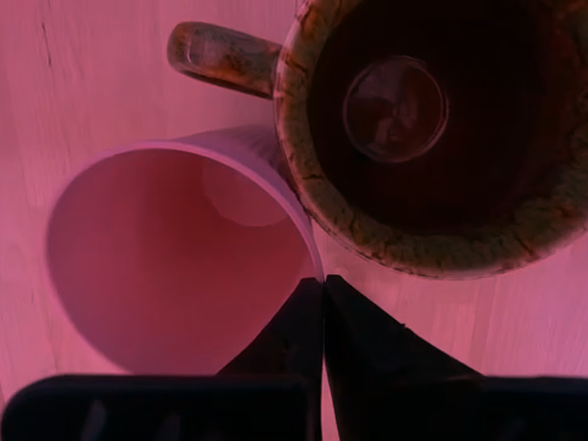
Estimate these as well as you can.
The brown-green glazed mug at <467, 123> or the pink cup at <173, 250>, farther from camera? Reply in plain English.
Comparing the pink cup at <173, 250> and the brown-green glazed mug at <467, 123>, the more distant object is the brown-green glazed mug.
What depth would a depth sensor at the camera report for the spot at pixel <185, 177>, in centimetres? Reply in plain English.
The depth of the spot at pixel <185, 177> is 17cm.
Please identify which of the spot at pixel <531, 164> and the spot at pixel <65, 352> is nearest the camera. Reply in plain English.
Checking the spot at pixel <531, 164> against the spot at pixel <65, 352>, the one with less depth is the spot at pixel <531, 164>.
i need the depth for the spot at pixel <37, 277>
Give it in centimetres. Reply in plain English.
In camera coordinates, the spot at pixel <37, 277> has a depth of 25cm.
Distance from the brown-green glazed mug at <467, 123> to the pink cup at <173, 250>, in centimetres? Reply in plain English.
The estimated distance from the brown-green glazed mug at <467, 123> to the pink cup at <173, 250> is 15cm.
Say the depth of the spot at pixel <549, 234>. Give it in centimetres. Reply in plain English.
The spot at pixel <549, 234> appears at a camera distance of 12cm.
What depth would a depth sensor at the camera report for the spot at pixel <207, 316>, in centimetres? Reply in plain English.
The distance from the camera to the spot at pixel <207, 316> is 15cm.
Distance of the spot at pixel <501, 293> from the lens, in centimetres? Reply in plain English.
The estimated depth of the spot at pixel <501, 293> from the camera is 24cm.
